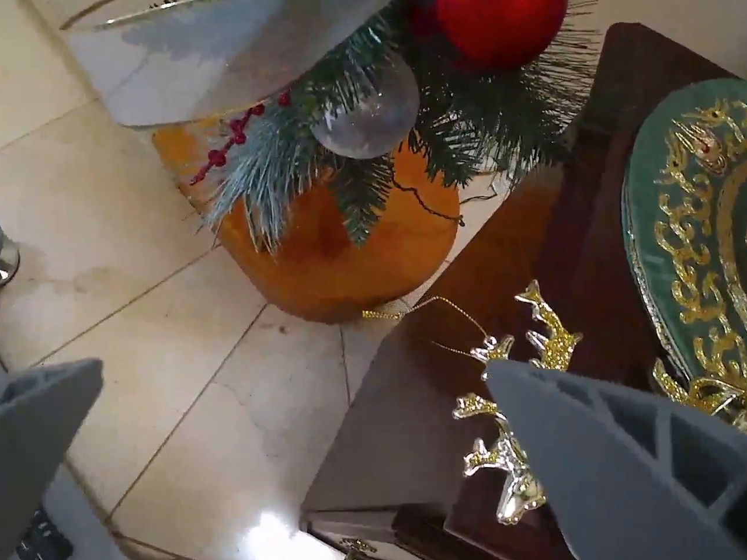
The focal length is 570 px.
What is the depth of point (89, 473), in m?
0.794
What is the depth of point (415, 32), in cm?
28.0
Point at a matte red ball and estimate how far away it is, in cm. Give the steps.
Pixel: (500, 28)
Edges: (434, 18), (567, 7)
Apparent span = √((567 - 434)² + (18 - 7)²) = 133 px
Real span ≈ 6.2 cm
Distance = focal length · real span / apparent span = 570 · 6.2 / 133 = 26.6 cm
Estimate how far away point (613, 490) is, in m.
0.071
